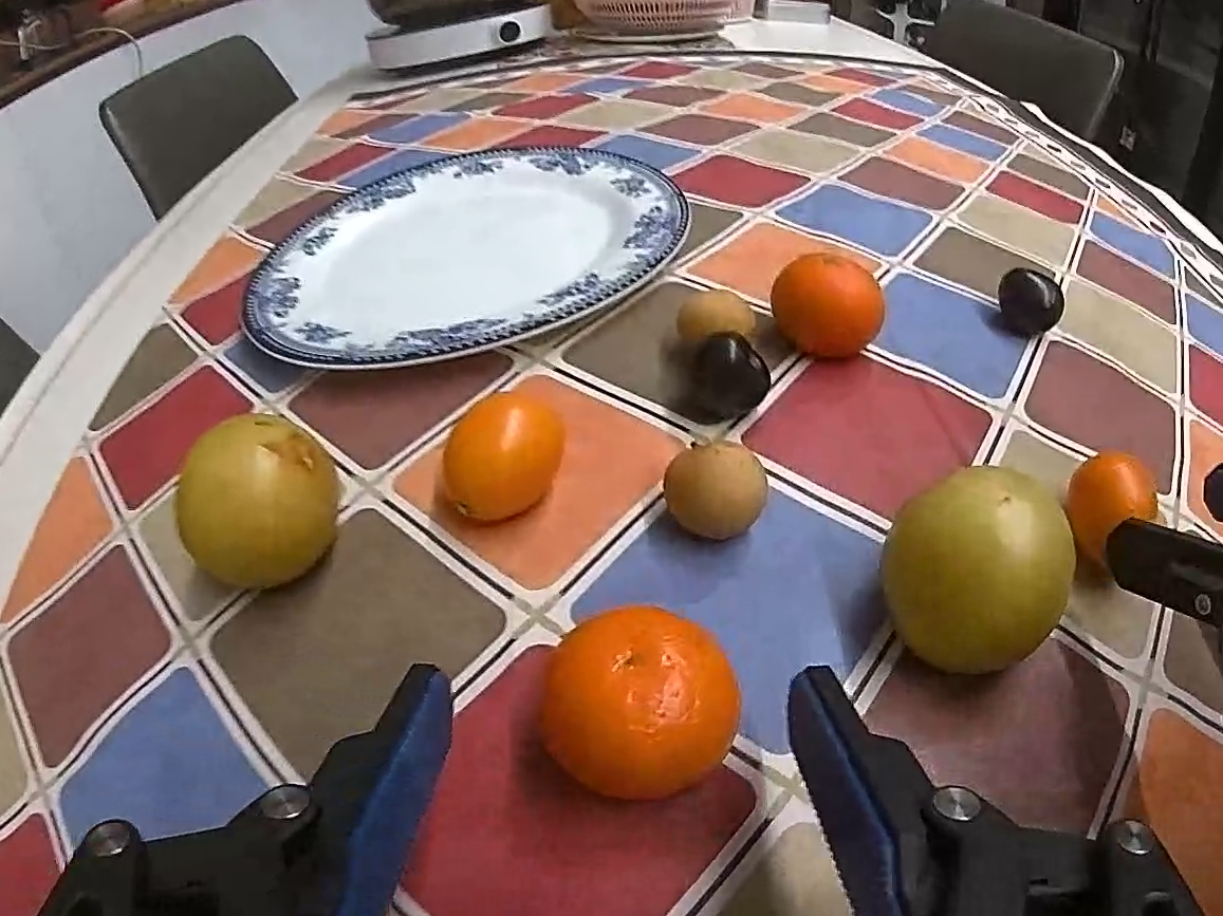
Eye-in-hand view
<question>how wide would u say the large orange located at (641, 691) is
No need to be exact. Spell it out.</question>
<answer>Thirty-seven millimetres.</answer>
<question>what is distance of the large orange located at (641, 691) to the camera
No need to be exact. Spell it out.</question>
<answer>One hundred fourteen millimetres.</answer>
<question>how wide would u say the small tan fruit located at (718, 482) is
No need to be exact. Spell it out.</question>
<answer>Twenty-six millimetres.</answer>
<question>Of the two, the blue-rimmed white plate and the small tan fruit located at (718, 482), which is closest to the camera?</question>
<answer>The small tan fruit.</answer>
